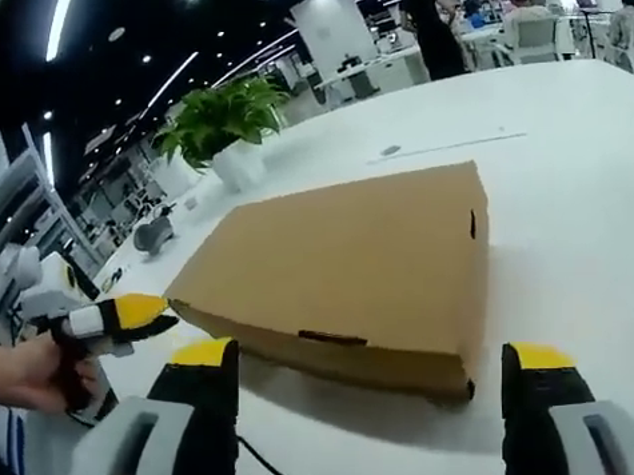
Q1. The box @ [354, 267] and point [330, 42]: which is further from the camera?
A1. point [330, 42]

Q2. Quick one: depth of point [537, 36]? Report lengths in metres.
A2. 1.183 m

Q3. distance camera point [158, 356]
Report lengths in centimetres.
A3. 35.6 cm

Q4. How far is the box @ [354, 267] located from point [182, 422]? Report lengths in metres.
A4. 0.121 m

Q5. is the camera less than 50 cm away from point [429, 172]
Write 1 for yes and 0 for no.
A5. 1

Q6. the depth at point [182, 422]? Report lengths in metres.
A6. 0.059 m

